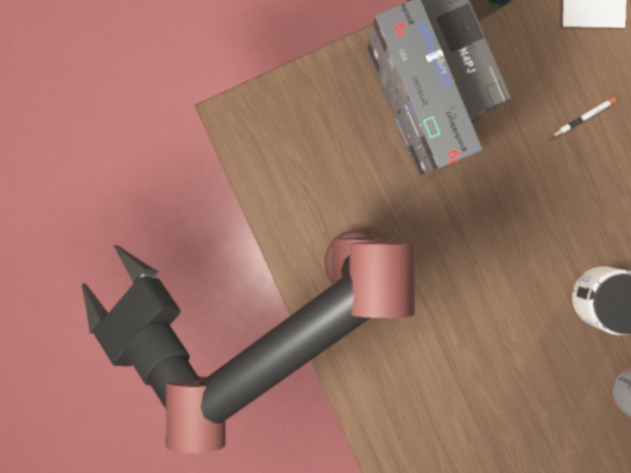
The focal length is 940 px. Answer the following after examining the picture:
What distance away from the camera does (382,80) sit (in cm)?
133.1

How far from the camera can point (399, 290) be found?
1.01m

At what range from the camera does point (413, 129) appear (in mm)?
1214

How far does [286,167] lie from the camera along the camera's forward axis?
4.551 feet

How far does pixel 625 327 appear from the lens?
1.27m

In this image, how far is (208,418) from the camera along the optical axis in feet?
3.62

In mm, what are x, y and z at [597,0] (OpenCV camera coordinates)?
(411, -345, 1371)

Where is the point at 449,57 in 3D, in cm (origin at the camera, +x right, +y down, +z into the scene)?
(16.7, -22.3, 116.9)

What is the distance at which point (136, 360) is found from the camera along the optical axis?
1156 millimetres

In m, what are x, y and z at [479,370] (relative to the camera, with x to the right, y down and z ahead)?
(0.243, 0.200, 1.391)

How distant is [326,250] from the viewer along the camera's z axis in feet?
4.47

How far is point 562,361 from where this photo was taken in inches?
54.68
